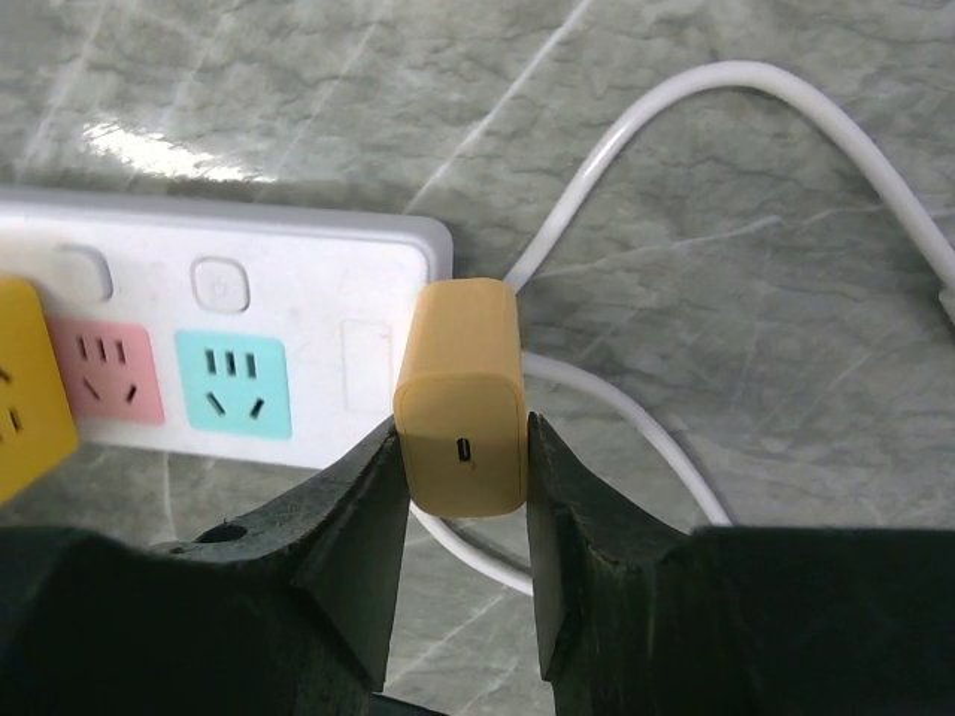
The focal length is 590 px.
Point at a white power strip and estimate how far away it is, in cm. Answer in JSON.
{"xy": [224, 328], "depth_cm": 16.9}
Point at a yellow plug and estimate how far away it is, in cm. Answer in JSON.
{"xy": [38, 431], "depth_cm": 17.4}
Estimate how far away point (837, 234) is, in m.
0.177
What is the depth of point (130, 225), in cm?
16.0
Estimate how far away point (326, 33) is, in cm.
16.6
